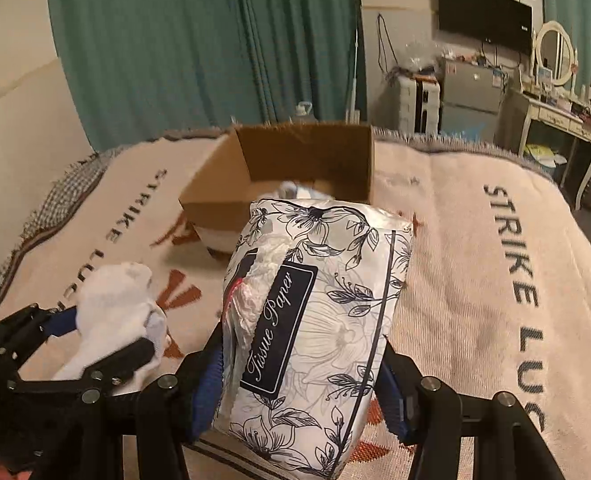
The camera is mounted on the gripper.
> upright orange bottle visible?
no
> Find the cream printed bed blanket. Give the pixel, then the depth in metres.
(478, 293), 0.265 m
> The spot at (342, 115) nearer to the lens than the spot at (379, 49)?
no
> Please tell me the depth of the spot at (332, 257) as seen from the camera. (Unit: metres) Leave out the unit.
0.101
